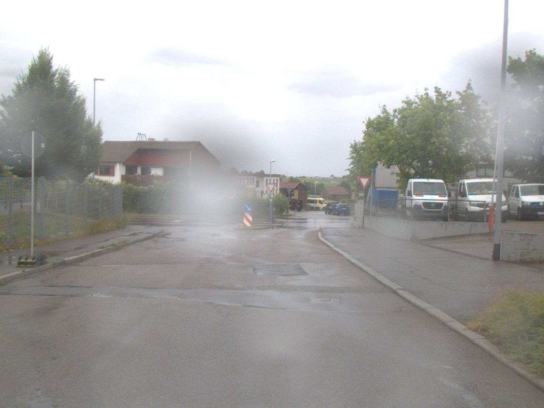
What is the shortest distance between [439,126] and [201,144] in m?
41.9

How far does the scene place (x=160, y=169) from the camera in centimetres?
7645

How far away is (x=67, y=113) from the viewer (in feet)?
90.3

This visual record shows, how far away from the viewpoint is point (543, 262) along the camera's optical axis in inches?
565

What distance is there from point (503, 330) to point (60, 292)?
755cm

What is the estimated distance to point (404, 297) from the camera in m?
10.2

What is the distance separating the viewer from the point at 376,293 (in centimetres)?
1056

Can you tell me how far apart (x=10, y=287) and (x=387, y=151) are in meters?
29.5

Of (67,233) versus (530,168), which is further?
(530,168)

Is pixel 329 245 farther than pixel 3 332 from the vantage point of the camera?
Yes

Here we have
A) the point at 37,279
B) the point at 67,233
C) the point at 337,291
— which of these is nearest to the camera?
the point at 337,291

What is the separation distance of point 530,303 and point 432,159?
102 ft

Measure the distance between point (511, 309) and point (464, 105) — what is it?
36053 mm

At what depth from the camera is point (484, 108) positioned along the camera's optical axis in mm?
38452

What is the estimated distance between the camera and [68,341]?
680cm

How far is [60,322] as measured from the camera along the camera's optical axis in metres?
7.83

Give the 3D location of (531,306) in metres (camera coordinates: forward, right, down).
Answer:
(6.93, 3.04, 1.14)

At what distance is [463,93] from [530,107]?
5.10m

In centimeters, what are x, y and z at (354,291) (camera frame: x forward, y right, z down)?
(1102, 152, 154)

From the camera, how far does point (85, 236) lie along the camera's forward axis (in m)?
24.6

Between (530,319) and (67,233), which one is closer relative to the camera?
(530,319)

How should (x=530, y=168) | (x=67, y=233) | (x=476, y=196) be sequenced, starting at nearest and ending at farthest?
1. (x=67, y=233)
2. (x=476, y=196)
3. (x=530, y=168)

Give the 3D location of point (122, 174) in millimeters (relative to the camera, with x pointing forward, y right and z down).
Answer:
(74406, -18455, -3421)
